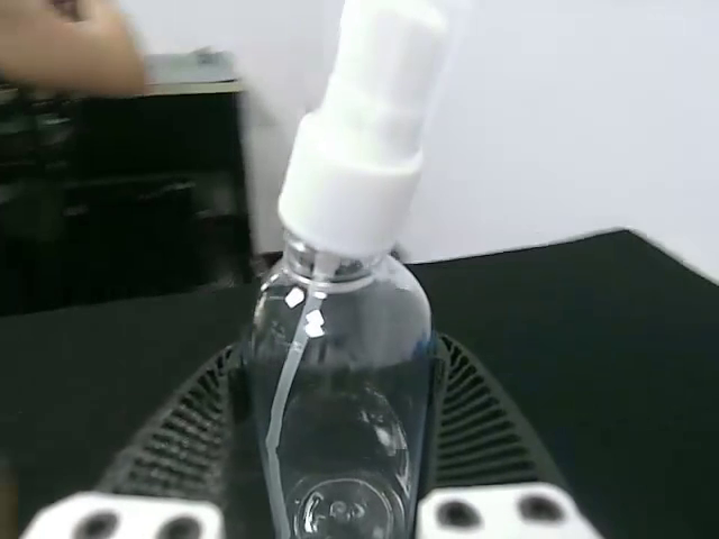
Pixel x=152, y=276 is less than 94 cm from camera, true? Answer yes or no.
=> No.
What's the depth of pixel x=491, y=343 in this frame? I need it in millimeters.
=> 364 mm.
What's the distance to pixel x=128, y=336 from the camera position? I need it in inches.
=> 14.1 in.
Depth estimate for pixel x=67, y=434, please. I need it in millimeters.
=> 290 mm.
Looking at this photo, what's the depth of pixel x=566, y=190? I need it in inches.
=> 25.1 in.
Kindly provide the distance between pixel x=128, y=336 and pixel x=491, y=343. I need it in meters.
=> 0.256 m.
